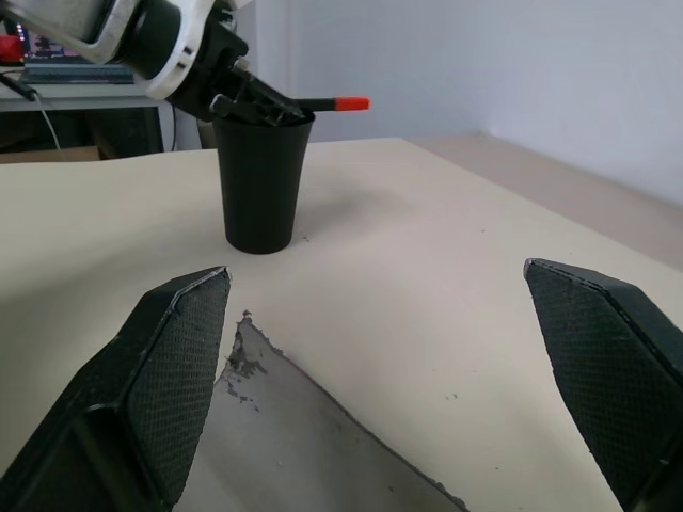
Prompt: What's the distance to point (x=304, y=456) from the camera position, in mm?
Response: 183 mm

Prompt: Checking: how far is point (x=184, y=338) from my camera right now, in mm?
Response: 74 mm

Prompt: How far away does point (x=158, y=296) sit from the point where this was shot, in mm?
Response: 75 mm

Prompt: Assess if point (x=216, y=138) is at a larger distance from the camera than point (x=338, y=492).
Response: Yep

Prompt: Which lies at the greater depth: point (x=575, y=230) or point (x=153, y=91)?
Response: Point (x=575, y=230)

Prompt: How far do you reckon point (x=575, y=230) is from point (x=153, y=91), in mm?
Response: 409 mm

